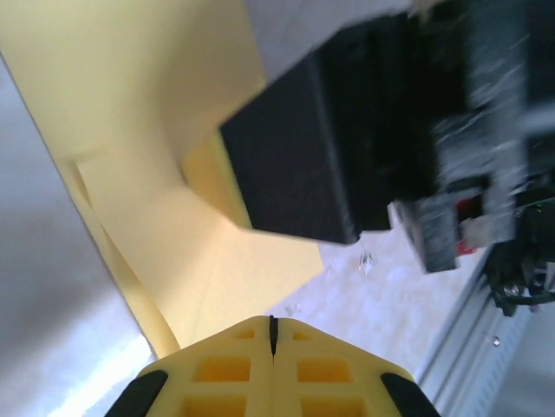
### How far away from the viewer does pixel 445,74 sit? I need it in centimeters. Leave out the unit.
7.7

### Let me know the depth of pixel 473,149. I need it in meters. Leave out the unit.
0.073

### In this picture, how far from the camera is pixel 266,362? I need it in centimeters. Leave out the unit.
6.7

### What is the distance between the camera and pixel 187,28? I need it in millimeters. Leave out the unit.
141

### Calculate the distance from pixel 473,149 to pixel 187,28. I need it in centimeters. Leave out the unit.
12.1

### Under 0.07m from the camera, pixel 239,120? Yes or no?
No

